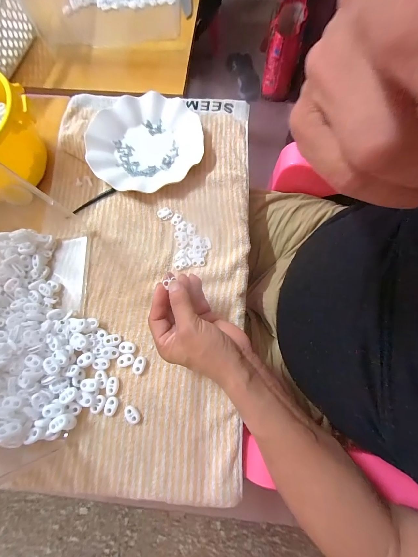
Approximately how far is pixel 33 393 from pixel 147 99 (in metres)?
0.48

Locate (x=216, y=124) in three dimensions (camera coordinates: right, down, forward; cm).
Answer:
(1.4, -26.6, 43.9)

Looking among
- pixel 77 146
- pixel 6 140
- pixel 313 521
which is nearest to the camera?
pixel 313 521

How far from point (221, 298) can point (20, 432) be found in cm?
28.6

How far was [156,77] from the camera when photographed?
0.49 metres

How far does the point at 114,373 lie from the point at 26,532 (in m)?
0.84

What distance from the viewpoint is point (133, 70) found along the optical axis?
0.49m

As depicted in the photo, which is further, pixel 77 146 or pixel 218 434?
pixel 77 146

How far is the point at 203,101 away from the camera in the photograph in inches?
17.62

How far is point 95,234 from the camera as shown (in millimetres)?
376

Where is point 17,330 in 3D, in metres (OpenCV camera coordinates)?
(-0.244, 0.068, 0.311)

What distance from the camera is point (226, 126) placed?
43.6 cm

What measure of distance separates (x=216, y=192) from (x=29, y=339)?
1.082 feet

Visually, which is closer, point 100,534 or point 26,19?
point 26,19

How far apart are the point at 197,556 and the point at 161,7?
1.34m

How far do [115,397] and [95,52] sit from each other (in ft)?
2.06

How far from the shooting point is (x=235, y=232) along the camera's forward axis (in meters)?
0.37

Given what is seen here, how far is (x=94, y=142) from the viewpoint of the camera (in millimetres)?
400

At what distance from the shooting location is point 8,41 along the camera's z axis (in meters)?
0.45

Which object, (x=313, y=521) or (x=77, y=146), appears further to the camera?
(x=77, y=146)

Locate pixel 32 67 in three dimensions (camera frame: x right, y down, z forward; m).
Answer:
(-0.349, -0.416, 0.500)

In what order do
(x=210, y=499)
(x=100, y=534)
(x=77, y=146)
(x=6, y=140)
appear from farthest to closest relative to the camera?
1. (x=100, y=534)
2. (x=77, y=146)
3. (x=6, y=140)
4. (x=210, y=499)

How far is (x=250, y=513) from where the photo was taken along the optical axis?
2.269ft
